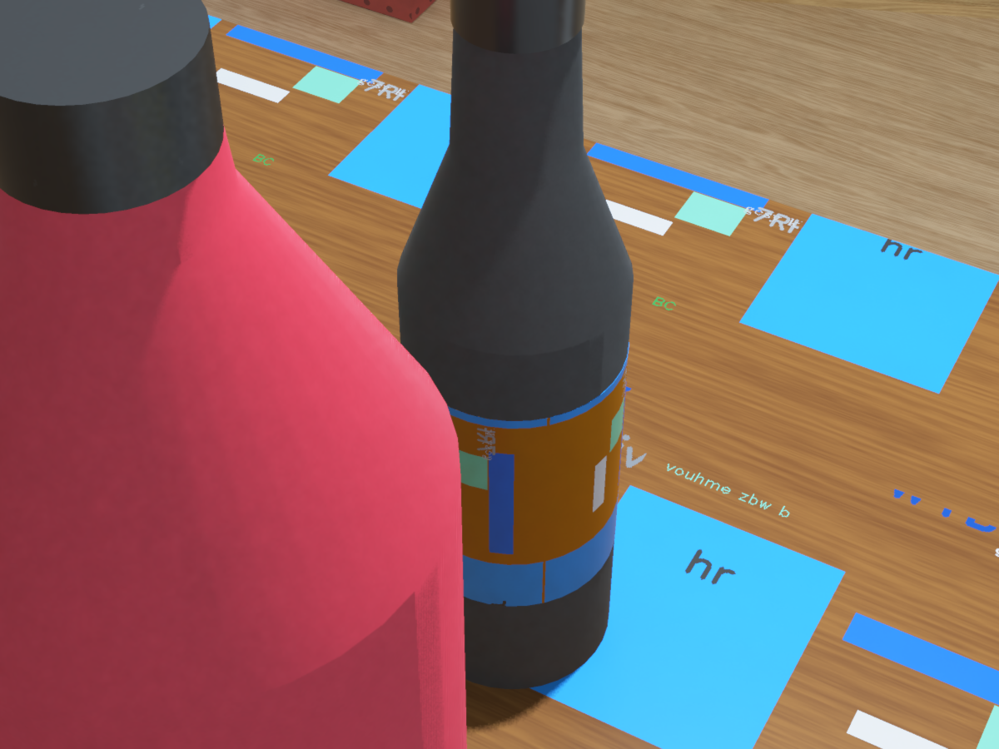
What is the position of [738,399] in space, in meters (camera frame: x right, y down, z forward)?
(0.083, 0.009, 0.600)

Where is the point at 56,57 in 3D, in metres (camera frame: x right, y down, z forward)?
(-0.052, -0.037, 0.203)

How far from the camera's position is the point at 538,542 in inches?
18.38

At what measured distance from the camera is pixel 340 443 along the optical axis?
0.24 m

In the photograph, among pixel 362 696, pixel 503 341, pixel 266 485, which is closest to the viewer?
pixel 266 485

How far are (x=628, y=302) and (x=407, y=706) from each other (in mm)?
190

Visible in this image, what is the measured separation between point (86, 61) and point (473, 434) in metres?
0.24

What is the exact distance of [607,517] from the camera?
0.48m

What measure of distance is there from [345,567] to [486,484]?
215 mm

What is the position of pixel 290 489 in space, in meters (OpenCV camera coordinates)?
(-0.028, 0.015, 0.230)

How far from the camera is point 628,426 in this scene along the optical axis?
590mm

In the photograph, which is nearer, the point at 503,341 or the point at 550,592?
the point at 503,341

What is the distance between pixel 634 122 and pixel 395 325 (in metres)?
1.41

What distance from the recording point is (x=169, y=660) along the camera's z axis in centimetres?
22.9

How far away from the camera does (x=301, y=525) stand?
0.23 metres

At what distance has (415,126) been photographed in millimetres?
712

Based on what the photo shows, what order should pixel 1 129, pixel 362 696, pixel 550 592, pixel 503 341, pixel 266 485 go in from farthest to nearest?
pixel 550 592
pixel 503 341
pixel 362 696
pixel 266 485
pixel 1 129

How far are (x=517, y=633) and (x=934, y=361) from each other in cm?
20.6

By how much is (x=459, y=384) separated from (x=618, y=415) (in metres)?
0.05

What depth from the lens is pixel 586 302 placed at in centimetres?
41.7

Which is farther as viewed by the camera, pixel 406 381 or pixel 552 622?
pixel 552 622

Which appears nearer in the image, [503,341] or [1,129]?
[1,129]

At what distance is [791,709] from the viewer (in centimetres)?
50.8
